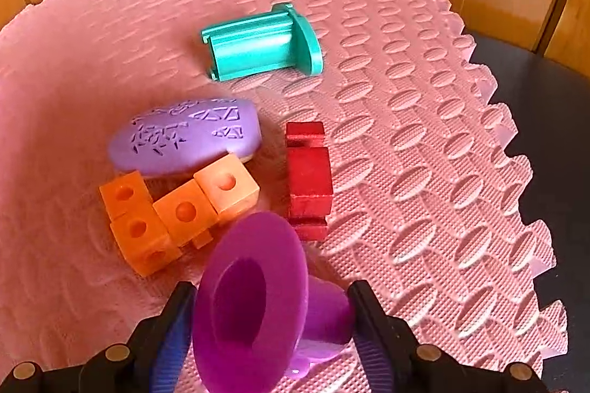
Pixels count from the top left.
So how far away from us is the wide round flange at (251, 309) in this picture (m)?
0.10
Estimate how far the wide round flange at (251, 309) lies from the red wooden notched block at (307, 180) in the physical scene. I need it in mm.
48
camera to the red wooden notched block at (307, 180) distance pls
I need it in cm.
12
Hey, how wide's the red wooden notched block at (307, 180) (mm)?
16
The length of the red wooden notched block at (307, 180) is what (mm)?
48
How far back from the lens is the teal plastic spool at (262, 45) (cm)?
17
